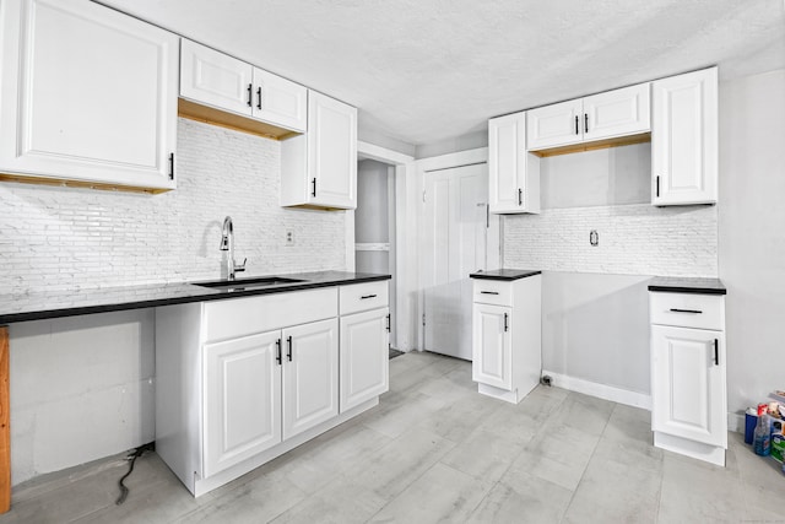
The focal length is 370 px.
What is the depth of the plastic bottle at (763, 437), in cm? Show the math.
Endpoints: (764, 413), (761, 456)
Real span ≈ 24.4 cm
Apparent span = √((764 − 761)² + (456 − 413)²) = 43 px
Distance from the camera = focal length × real span ÷ apparent span = 370 × 24.4 ÷ 43 = 210.0 cm
